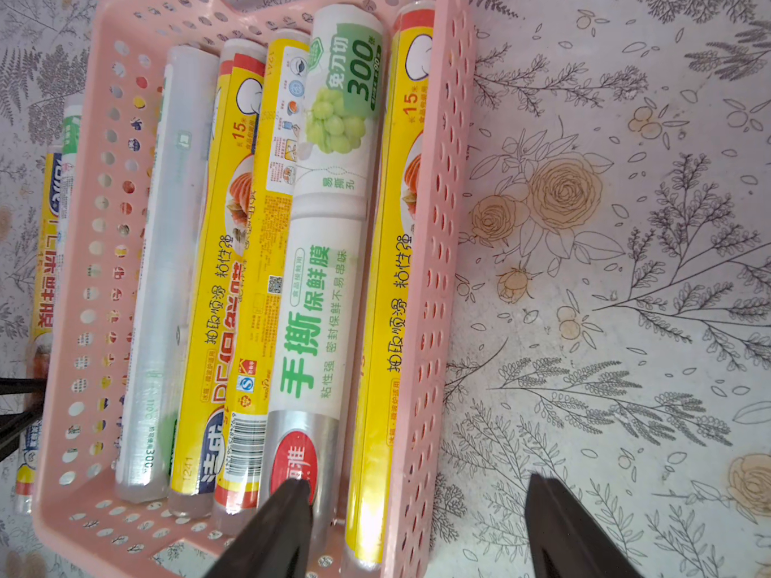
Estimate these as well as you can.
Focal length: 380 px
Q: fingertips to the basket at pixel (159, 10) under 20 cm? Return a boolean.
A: False
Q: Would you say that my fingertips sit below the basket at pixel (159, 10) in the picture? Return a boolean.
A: True
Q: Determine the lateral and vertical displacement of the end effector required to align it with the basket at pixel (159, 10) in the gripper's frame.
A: Left: 17.5 cm / up: 13.0 cm
